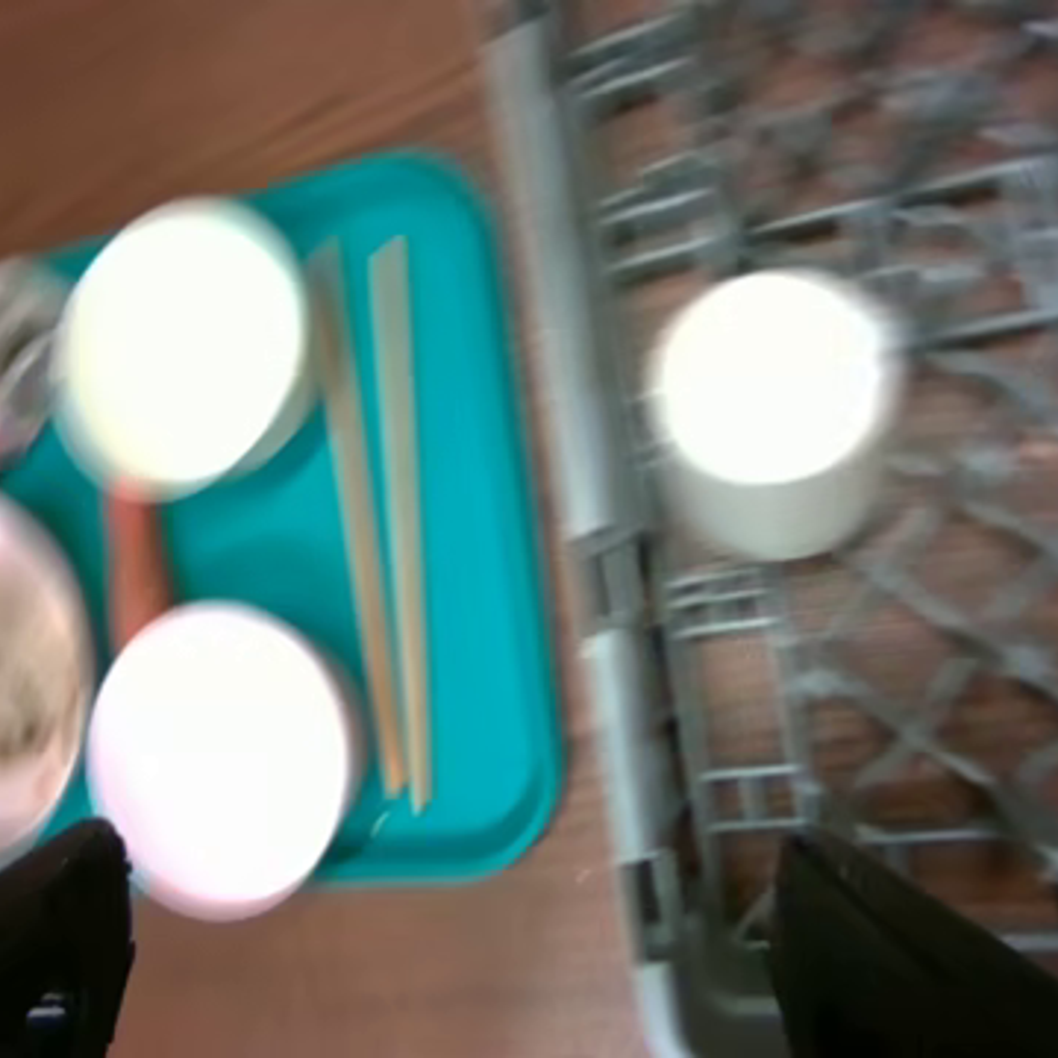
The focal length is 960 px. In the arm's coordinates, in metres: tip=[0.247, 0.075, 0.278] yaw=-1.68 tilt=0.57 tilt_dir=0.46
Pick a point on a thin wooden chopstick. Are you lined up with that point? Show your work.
Thin wooden chopstick: at (392, 254)
Going straight down, the gripper lands at: (693, 648)
Error right in the image ≈ -0.129 m
Error up in the image ≈ 0.168 m
Image right, in the arm's axes = (cos(yaw), sin(yaw)) = (cos(-1.68), sin(-1.68)) = (-0.109, -0.994)
Image up, in the arm's axes = (-sin(yaw), cos(yaw)) = (0.994, -0.109)
Move = error right · image right + error up · image up = -0.129 · (-0.109, -0.994) + 0.168 · (0.994, -0.109) = (0.181, 0.110) m
New position = tip + move = (0.247, 0.075) + (0.181, 0.110) = (0.428, 0.185) m
Length of the move = √(0.181² + 0.110²) = 0.212 m
Lined up (within 0.02 m)? 0.212 ≥ 0.02, so no
